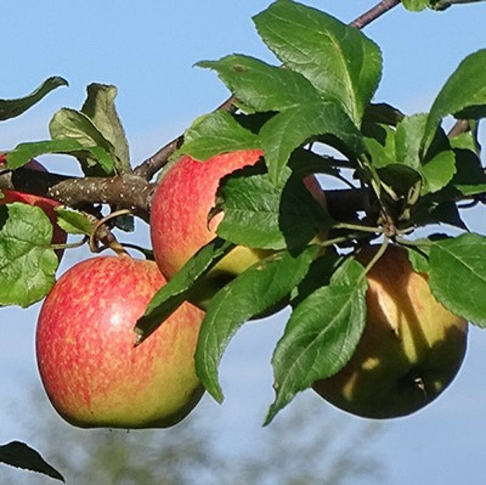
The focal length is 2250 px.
From end to end, how long is the green leaf @ (319, 334) in mm? Answer in a sentence.
The physical length of the green leaf @ (319, 334) comes to roughly 74 millimeters.
Depth of the shaded apple @ (397, 345) from the viewer in mm? Answer in a sentence.
The shaded apple @ (397, 345) has a depth from the camera of 1014 millimeters.
I'd like the real length of the shaded apple @ (397, 345), please. Answer in mm. Answer in a sentence.
The overall length of the shaded apple @ (397, 345) works out to 77 millimeters.
What's the actual width across the red and yellow apple @ (193, 211) in mm? Answer in a sentence.
Width-wise, the red and yellow apple @ (193, 211) comes in at 68 millimeters.
